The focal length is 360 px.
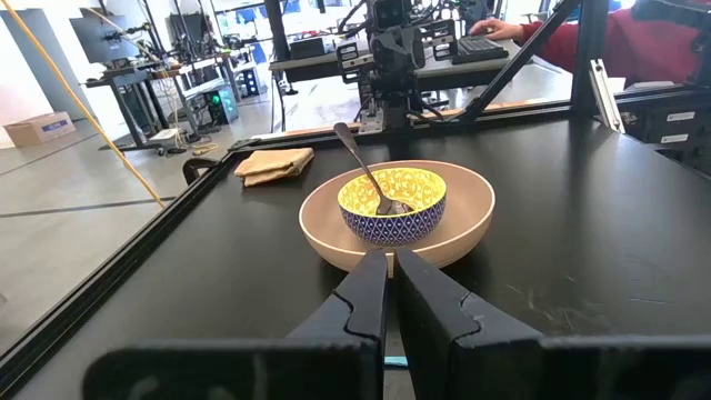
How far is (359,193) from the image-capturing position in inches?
17.34

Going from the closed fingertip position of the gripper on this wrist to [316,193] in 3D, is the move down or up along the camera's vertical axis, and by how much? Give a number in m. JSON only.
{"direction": "up", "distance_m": 0.031}

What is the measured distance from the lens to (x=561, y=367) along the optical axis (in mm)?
36

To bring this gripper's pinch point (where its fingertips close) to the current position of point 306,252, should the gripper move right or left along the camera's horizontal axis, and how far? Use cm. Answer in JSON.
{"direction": "left", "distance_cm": 7.2}

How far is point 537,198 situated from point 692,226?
0.483ft

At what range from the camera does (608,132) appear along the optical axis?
587mm

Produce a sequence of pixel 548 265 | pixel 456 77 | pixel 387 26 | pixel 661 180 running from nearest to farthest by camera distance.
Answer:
1. pixel 548 265
2. pixel 661 180
3. pixel 387 26
4. pixel 456 77

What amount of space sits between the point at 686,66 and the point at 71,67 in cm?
568.1

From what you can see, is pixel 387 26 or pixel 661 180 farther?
pixel 387 26

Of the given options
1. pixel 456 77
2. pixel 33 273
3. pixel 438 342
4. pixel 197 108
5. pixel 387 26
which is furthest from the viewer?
pixel 197 108

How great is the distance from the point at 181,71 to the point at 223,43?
80.8cm

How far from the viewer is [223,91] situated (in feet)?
15.648

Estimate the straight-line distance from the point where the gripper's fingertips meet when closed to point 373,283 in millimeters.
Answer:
31

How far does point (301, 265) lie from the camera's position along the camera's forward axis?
0.410 meters

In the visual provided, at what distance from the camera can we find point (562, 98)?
29.85 inches

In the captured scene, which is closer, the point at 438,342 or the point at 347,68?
the point at 438,342

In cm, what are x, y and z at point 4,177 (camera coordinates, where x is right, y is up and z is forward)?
(-420.8, 31.2, 424.2)

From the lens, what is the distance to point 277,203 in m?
0.560

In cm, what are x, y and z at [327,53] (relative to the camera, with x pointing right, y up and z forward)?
(-10.0, 48.2, 115.5)

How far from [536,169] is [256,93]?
564.8 centimetres

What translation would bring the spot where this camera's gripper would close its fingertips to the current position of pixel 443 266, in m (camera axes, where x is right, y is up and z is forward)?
(0.072, -0.041, 0.237)

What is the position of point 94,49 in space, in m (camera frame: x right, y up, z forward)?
(-2.796, 1.635, 3.774)

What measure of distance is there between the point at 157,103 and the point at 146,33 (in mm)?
801

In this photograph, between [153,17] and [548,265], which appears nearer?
[548,265]

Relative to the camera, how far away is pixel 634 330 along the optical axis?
267 millimetres

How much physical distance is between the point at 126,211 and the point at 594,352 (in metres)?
3.334

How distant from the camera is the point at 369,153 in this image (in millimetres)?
687
